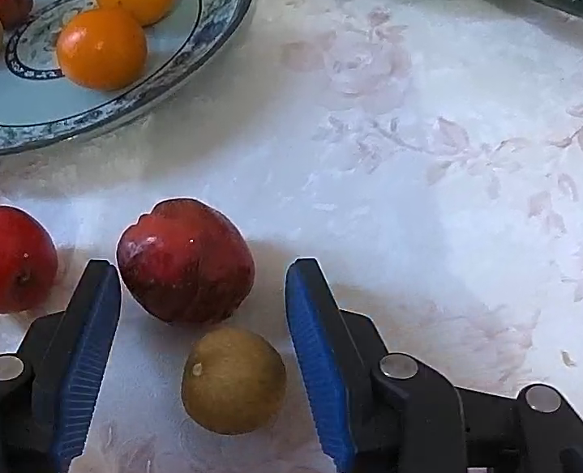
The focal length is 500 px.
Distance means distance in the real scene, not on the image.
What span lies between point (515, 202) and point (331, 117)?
0.227 ft

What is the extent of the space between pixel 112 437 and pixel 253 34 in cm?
15.9

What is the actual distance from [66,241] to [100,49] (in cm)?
6.8

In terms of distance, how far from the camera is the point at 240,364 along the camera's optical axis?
10.6 cm

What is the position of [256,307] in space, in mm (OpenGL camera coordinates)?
(-9, -19, -136)

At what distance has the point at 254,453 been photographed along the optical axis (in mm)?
116

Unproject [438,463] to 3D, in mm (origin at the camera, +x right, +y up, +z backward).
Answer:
(22, -33, -64)

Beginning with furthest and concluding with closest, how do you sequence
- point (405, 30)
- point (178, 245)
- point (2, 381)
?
1. point (405, 30)
2. point (178, 245)
3. point (2, 381)

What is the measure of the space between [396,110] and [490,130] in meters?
0.035

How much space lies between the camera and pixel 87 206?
0.153 m

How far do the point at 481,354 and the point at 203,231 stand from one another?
80 millimetres

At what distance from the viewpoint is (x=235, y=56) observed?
18.6 cm

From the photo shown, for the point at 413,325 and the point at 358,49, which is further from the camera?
the point at 358,49

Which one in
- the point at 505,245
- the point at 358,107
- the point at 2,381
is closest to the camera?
the point at 2,381

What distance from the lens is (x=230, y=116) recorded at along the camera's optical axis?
0.559 feet

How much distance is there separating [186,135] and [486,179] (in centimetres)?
10.2

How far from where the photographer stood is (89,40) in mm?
153

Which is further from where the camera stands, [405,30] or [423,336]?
[405,30]

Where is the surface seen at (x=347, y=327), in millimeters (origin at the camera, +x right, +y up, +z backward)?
(11, -18, -96)

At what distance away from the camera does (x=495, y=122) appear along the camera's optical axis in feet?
0.537

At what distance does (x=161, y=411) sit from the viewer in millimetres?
121

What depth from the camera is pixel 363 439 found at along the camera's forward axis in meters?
0.073

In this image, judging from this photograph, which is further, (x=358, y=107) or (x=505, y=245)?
(x=358, y=107)
